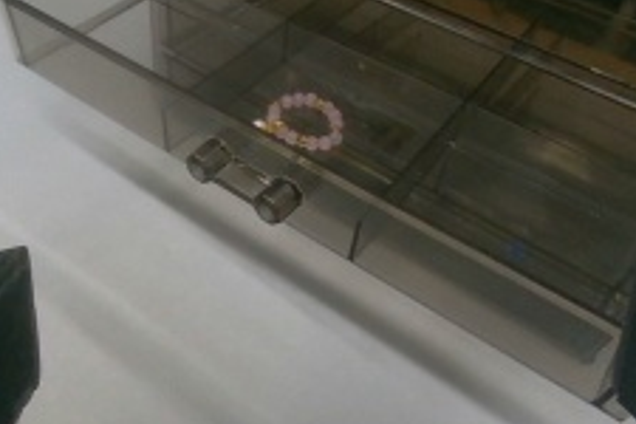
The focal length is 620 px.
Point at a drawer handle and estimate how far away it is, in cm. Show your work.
Position in the image: (272, 193)
Edges: (192, 151), (292, 209)
Size in the image = √((292 - 192)² + (209 - 151)²) = 116 px
True size ≈ 3.4 cm
Distance from the camera = focal length × true size / size in the image = 620 × 3.4 / 116 = 18.2 cm
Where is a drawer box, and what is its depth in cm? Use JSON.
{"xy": [530, 74], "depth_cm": 19.3}
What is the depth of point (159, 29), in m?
0.281
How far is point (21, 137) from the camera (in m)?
0.304
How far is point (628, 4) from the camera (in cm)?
26.5
